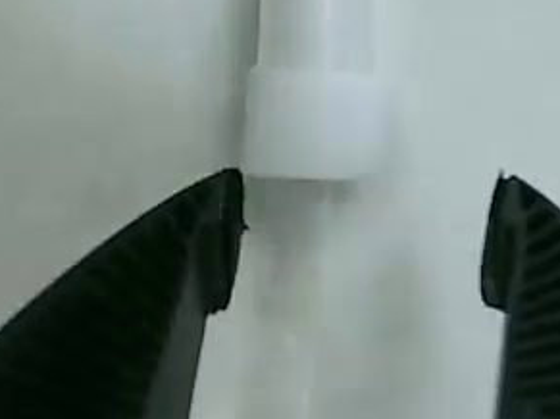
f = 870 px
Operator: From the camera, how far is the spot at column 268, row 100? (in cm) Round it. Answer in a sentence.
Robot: The camera is 16 centimetres from the spot at column 268, row 100.
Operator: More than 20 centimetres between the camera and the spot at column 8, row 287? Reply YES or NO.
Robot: NO
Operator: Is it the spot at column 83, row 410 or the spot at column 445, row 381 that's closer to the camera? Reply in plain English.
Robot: The spot at column 83, row 410, by the look of it.
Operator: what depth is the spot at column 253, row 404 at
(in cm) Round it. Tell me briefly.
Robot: 17 centimetres or so.
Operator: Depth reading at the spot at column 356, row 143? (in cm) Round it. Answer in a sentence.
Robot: I'd estimate 16 centimetres.
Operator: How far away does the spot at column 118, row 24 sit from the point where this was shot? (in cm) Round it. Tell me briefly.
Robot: Approximately 17 centimetres.
